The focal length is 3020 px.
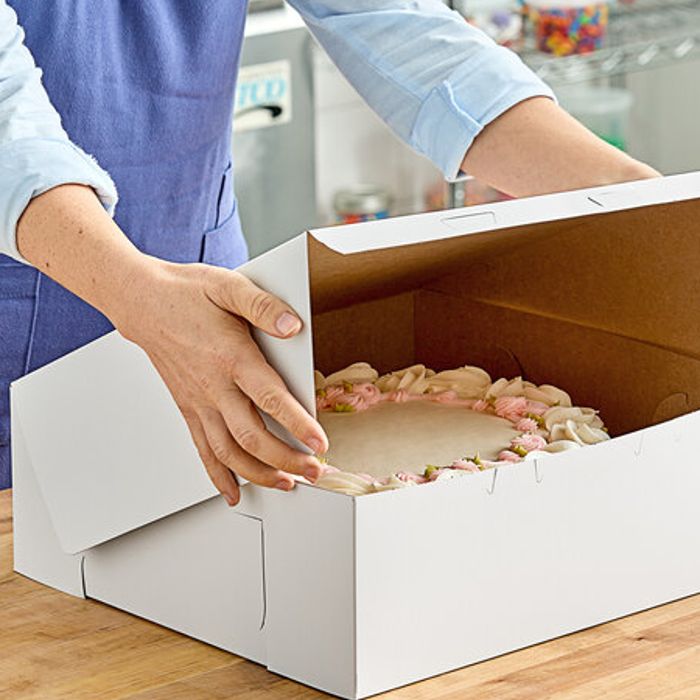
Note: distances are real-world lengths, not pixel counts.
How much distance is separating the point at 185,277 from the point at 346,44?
3.01 feet

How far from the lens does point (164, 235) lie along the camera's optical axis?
2889mm

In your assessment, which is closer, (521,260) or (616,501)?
(616,501)

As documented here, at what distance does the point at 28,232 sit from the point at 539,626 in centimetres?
43

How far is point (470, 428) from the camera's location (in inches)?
85.0

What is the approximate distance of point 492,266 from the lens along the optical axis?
8.21 feet

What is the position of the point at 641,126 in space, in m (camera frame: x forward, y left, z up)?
(6.97, -0.67, 0.52)

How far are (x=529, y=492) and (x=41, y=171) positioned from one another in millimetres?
409

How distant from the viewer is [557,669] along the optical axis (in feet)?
6.09

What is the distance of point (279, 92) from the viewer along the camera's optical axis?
520cm

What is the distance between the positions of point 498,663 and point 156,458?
26 cm

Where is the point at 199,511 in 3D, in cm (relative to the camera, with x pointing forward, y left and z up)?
(193, 10, -10)

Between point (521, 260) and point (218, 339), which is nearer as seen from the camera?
point (218, 339)

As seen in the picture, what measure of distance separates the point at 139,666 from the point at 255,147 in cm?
333

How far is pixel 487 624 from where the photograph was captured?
1.87 m

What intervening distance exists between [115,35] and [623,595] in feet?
3.01

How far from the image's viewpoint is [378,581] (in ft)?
5.79

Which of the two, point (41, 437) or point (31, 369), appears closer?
point (41, 437)

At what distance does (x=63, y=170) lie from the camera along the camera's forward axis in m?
2.02

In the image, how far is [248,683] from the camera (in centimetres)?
186

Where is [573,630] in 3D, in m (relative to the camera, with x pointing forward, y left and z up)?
(1.95, -0.14, -0.18)
